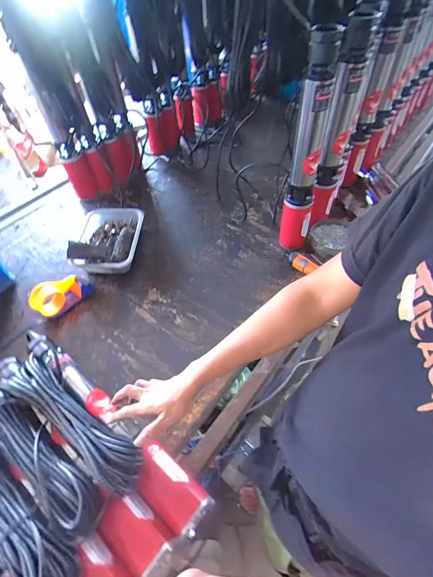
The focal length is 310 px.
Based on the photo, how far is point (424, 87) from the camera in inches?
57.20

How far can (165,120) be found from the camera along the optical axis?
127.4 centimetres

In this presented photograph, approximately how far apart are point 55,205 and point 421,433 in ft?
4.10

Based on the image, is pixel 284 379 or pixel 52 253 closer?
pixel 52 253

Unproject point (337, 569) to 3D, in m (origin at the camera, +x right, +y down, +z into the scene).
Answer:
(0.155, 0.360, 0.400)

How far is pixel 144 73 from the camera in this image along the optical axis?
2.972 feet

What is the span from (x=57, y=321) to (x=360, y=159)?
1.16 m

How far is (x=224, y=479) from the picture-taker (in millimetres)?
1190

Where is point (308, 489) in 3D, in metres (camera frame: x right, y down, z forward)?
(0.112, 0.245, 0.381)

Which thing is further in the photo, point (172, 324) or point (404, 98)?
point (404, 98)

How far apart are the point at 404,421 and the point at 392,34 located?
41.36 inches

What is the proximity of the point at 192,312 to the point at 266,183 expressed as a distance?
2.081ft

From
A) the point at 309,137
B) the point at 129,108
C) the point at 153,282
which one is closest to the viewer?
the point at 309,137

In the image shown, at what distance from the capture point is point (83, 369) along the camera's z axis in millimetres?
769

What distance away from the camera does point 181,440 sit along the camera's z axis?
2.131 ft

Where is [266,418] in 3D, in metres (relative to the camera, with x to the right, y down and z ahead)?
(0.212, 0.557, 1.340)

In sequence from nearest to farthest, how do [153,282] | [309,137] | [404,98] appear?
[309,137] < [153,282] < [404,98]

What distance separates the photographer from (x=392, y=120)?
3.954 feet

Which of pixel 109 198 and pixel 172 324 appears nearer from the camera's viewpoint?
pixel 172 324

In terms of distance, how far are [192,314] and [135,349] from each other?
0.17 m

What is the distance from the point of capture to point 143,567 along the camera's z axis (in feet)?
1.61

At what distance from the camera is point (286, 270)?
0.94m

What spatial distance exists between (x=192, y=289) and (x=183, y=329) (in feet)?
0.43
